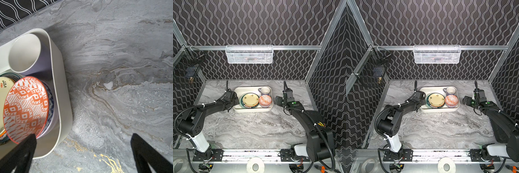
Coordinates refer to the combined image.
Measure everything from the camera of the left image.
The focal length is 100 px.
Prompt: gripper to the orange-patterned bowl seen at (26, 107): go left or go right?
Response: left

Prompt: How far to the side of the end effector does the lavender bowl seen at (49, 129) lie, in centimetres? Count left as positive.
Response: +6.7

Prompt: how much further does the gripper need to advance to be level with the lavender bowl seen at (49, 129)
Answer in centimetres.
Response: 7.6

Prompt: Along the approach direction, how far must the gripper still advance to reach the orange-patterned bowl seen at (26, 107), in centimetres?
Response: 12.3

